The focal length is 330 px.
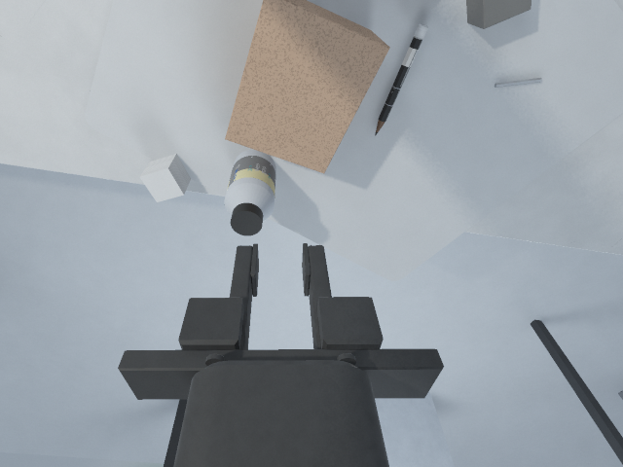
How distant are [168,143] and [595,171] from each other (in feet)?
1.618

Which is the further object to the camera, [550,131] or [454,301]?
[454,301]

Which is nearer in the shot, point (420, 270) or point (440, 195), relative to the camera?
point (440, 195)

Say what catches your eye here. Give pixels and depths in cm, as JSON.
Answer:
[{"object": "bottle", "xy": [250, 192], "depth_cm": 30.8}, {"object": "block", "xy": [165, 178], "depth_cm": 34.2}, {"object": "pencil", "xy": [402, 75], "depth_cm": 32.0}, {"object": "box", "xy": [303, 82], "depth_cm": 25.4}]

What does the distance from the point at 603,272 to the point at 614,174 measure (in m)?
1.750

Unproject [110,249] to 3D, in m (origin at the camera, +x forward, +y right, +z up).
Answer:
(1.485, -0.973, -0.077)

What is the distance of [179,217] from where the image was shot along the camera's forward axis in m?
1.391

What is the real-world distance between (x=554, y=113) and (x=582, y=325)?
2.254 metres

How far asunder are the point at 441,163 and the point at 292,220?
189 millimetres

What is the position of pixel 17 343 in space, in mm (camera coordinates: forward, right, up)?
(1953, -1926, -721)

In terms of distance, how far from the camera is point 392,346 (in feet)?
7.061

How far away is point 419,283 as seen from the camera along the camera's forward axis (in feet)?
5.785

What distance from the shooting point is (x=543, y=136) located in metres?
0.382

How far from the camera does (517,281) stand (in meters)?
1.792

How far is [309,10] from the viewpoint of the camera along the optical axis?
22.5 centimetres

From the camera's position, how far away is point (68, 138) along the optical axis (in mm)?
341

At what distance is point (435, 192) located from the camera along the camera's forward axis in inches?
16.55

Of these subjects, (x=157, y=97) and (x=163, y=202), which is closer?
(x=157, y=97)
